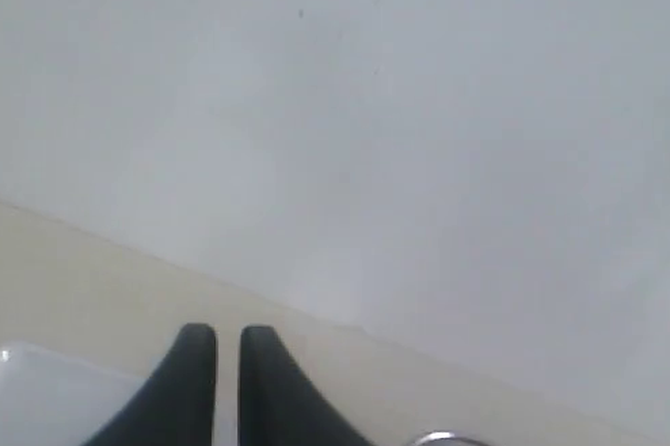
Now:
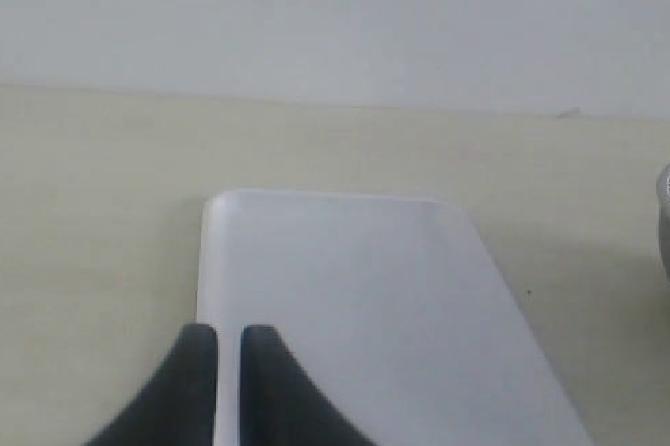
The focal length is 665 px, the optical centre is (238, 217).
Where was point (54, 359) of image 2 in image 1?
out of view
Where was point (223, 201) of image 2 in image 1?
[4, 355]
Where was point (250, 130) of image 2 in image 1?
[61, 270]
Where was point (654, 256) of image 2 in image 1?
out of view
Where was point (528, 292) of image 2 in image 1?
out of view
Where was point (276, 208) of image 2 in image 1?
[58, 374]
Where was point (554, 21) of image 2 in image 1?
[358, 249]
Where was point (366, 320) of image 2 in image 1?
out of view
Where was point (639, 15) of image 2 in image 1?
[425, 266]
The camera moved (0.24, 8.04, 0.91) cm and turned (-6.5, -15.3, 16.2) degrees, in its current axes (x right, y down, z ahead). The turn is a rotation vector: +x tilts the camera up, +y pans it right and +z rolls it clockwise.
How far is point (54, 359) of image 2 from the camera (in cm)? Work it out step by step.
In image 1: out of view, so can't triangulate
Estimated depth ≈ 37.4 cm
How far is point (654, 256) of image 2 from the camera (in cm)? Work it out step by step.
In image 1: out of view, so can't triangulate
Estimated depth ≈ 49.6 cm
